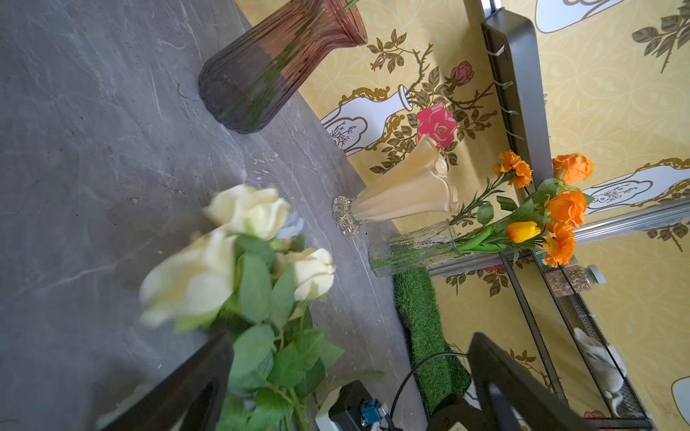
What is the Euclidean distance between the spot at x=392, y=45 and the spot at x=72, y=26 (mm)? Leave out the unit.
Answer: 487
Tell me the distance between the camera and the spot at x=72, y=26. In mm, please. Leave out the unit.
Answer: 228
farther from camera: the spot at x=531, y=117 than the spot at x=133, y=49? Return a boolean.
Answer: True
Is the spot at x=102, y=15 or the spot at x=392, y=45 the nearer one?
Answer: spot at x=102, y=15
